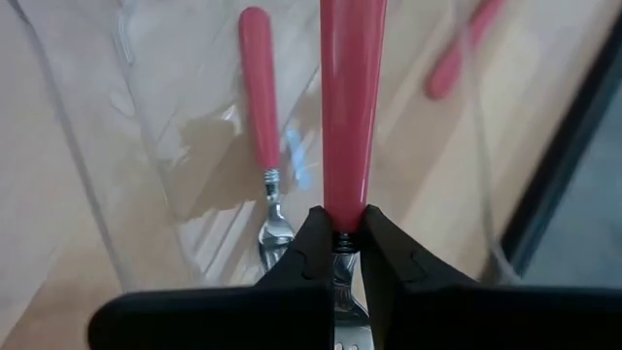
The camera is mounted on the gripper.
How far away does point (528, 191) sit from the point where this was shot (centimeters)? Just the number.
28.0
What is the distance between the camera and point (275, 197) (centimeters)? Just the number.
19.9
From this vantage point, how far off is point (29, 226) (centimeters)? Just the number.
16.9
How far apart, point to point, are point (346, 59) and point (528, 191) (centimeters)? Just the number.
27.6
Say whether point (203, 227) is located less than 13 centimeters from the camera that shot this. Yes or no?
No
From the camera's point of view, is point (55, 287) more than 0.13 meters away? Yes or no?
Yes
